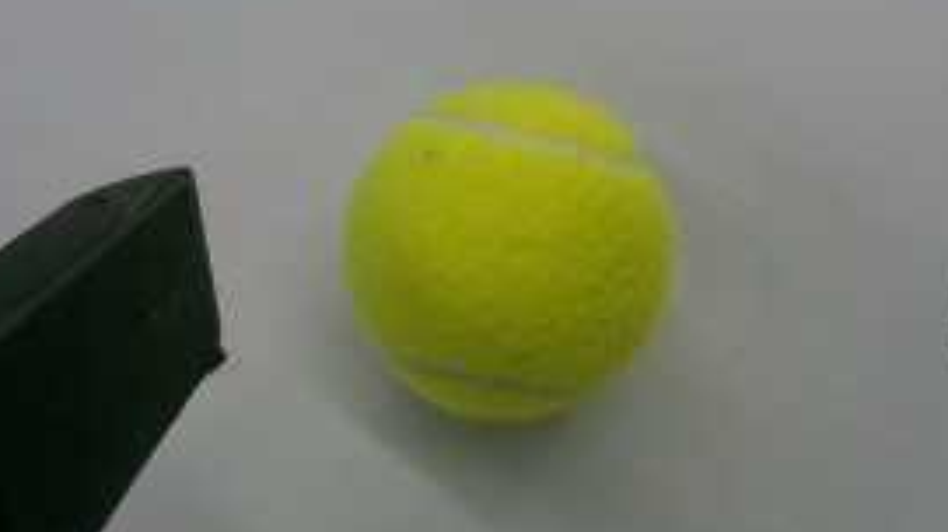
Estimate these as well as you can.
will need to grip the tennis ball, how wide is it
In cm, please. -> 6.1 centimetres
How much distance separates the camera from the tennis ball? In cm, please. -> 12.7 centimetres
